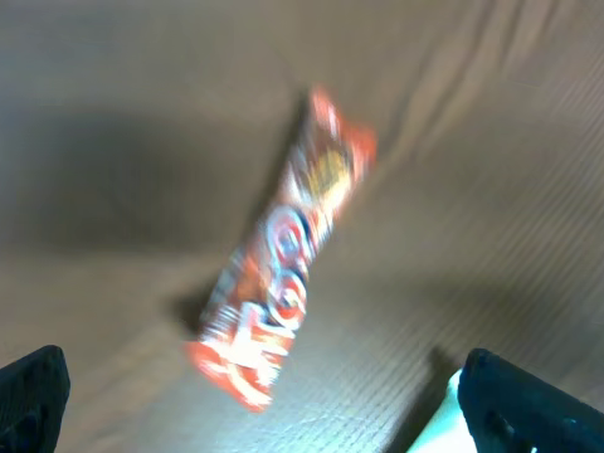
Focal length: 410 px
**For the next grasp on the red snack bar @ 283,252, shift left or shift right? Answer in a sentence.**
To bring the tool in line with the red snack bar @ 283,252, nudge it right.

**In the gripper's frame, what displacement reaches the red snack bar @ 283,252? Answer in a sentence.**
The hand-frame displacement from the fingertips to the red snack bar @ 283,252 is 0.013 m right, 0.043 m down and 0.133 m forward.

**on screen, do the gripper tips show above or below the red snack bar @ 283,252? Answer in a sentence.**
In the photo, the gripper tips are below the red snack bar @ 283,252.

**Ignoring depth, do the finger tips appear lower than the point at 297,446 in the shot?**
No.

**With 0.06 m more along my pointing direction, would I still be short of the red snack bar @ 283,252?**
yes

